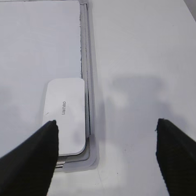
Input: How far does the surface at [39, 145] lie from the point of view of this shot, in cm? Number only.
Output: 9.3
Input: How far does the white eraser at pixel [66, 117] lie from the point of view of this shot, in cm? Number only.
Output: 29.6
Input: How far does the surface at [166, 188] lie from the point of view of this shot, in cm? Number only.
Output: 28.3
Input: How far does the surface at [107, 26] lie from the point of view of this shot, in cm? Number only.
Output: 49.8
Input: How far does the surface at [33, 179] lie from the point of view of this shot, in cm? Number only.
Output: 8.7
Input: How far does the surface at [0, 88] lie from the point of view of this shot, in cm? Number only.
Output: 37.4
